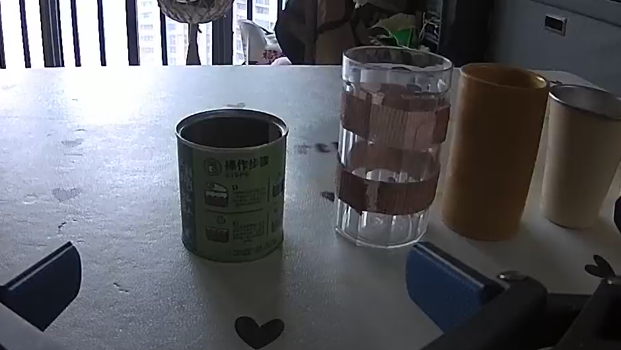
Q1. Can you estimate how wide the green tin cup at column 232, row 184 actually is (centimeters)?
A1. My estimate is 6.8 cm.

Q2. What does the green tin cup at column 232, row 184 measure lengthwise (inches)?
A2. close to 4.3 in

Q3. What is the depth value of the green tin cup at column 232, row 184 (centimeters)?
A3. 29.9 cm.

